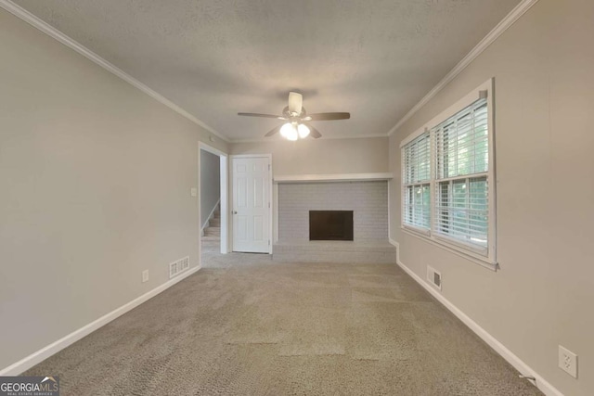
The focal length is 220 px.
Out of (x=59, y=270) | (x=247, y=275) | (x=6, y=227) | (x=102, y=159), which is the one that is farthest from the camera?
(x=247, y=275)

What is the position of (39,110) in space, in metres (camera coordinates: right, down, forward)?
(-1.86, -0.63, 1.62)

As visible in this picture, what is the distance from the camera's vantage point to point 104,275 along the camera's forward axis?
2098mm

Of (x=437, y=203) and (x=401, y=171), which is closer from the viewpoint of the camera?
(x=437, y=203)

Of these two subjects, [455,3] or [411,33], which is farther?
[411,33]

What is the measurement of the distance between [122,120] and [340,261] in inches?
148

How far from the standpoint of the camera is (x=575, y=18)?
1.18m

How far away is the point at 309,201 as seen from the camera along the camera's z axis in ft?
15.4

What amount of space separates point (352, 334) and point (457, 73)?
8.68 feet

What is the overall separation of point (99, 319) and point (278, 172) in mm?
3449

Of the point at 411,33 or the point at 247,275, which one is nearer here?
the point at 411,33

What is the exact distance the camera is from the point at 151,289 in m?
2.69

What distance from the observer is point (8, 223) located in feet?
4.78

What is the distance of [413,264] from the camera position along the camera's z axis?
3.30 m

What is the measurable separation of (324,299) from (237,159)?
11.1ft

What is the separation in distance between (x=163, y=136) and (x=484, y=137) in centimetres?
343

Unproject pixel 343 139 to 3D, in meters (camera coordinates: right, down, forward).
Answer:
(0.95, -1.19, 4.58)

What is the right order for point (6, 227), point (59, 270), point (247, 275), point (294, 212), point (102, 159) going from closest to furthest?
point (6, 227)
point (59, 270)
point (102, 159)
point (247, 275)
point (294, 212)

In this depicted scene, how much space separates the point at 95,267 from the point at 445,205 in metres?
3.55

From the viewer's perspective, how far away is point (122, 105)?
7.51ft

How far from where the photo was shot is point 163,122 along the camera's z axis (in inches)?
114

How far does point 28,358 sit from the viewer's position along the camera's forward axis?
154 cm

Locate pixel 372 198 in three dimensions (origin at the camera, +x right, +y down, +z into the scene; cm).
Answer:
(153, 0, 454)
